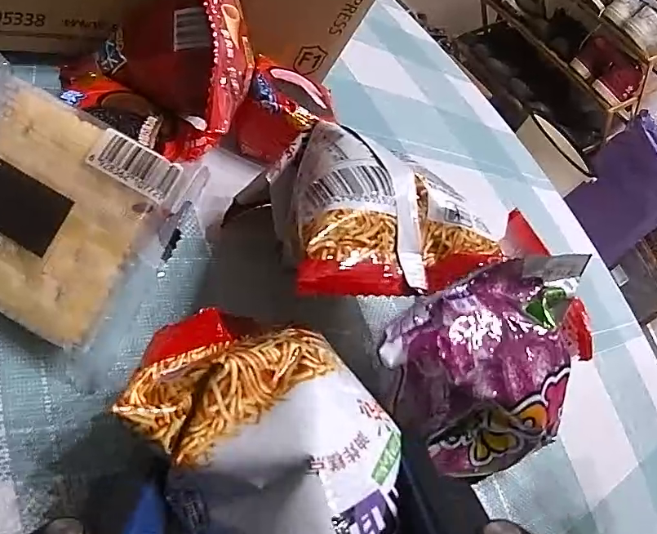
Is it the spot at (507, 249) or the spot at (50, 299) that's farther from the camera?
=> My answer is the spot at (507, 249).
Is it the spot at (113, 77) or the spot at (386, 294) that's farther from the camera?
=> My answer is the spot at (113, 77).
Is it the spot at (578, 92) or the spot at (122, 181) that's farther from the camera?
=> My answer is the spot at (578, 92).
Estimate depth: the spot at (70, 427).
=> About 11.8 cm from the camera.
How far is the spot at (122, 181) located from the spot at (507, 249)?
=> 13.1 cm or so.
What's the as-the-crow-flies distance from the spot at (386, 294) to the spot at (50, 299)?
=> Around 9.3 cm, point to point.
